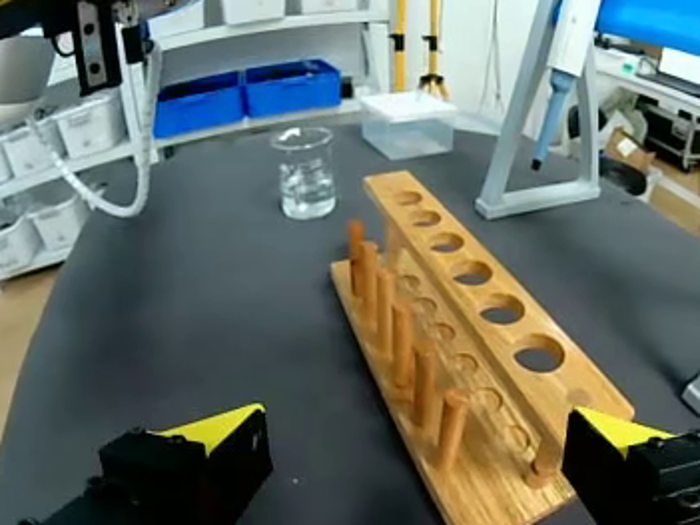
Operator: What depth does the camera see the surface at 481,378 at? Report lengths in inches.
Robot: 9.2in
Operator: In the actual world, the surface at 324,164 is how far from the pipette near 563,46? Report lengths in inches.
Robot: 10.0in
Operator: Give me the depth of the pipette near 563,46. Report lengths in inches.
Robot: 10.6in
